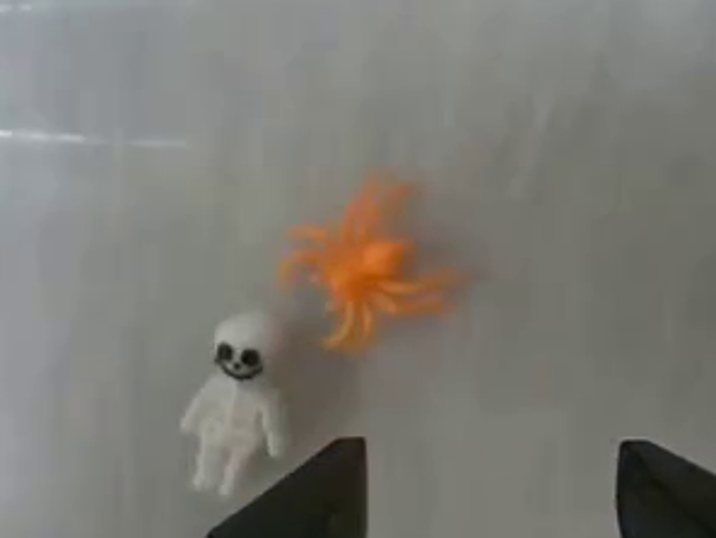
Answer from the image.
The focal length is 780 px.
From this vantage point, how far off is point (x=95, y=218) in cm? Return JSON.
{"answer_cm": 15.7}

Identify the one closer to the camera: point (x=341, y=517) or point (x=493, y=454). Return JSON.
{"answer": "point (x=341, y=517)"}

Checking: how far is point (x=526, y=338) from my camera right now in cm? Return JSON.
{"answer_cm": 13.5}

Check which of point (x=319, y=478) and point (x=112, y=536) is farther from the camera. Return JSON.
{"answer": "point (x=112, y=536)"}

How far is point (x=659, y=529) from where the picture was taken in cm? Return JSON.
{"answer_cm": 8.5}

